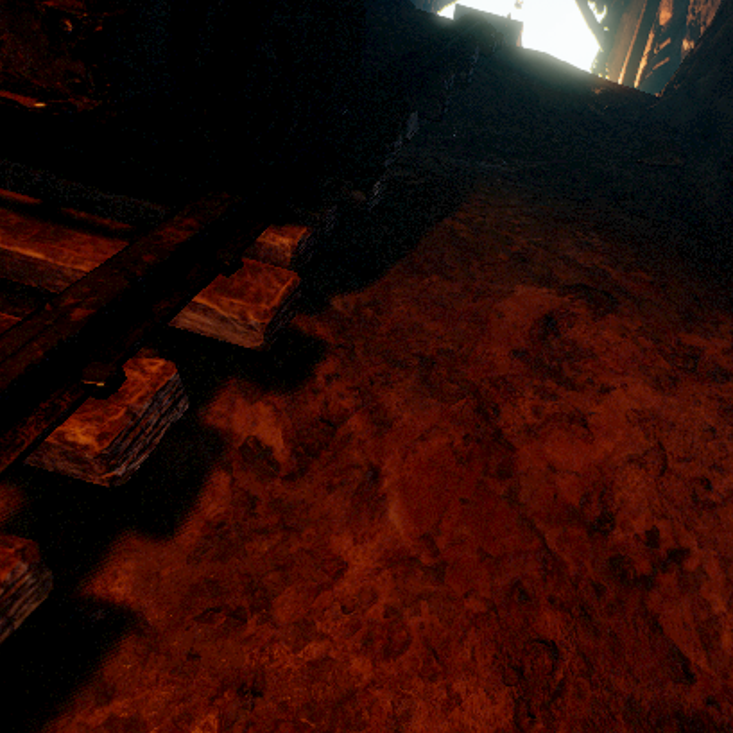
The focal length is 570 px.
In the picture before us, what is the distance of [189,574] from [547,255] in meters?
1.60

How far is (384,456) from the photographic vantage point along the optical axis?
1.39 m

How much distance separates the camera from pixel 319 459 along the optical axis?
139 cm

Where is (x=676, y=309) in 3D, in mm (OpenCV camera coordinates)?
(1058, -194, 1845)

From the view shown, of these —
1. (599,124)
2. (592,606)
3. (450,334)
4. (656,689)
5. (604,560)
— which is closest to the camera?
(656,689)

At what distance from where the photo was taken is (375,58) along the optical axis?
3199 mm

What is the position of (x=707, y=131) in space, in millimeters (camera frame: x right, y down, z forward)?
(2811, -1927, 4527)

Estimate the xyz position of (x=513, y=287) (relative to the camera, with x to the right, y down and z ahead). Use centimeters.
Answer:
(50, -26, 191)

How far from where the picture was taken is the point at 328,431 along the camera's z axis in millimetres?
1449

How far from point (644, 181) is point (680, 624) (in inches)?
117

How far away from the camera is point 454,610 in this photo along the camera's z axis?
1.06 meters

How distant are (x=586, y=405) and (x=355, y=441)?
2.05ft

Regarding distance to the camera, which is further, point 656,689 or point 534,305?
point 534,305

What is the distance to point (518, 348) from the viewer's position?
1.65 m

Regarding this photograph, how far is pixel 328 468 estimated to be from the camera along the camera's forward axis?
1.37 m

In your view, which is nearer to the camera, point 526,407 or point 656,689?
point 656,689

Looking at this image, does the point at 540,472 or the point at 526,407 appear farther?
the point at 526,407

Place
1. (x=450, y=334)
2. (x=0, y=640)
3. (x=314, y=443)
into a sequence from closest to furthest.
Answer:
(x=0, y=640)
(x=314, y=443)
(x=450, y=334)

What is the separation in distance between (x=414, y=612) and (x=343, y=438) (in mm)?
501

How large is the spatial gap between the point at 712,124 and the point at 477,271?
388cm

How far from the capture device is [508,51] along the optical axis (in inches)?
212

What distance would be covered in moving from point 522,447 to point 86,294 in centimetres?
98

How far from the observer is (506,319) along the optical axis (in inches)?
69.9
